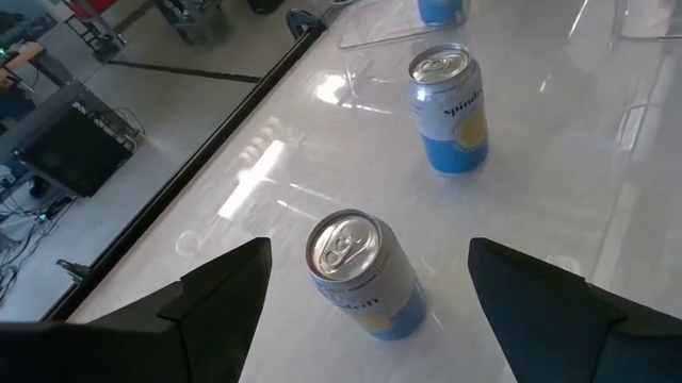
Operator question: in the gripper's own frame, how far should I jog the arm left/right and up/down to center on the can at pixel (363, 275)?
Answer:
The gripper should go 0.2 cm to the right and 6.3 cm down.
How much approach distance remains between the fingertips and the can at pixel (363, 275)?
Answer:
8.6 cm more.
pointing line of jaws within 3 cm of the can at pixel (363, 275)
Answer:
no
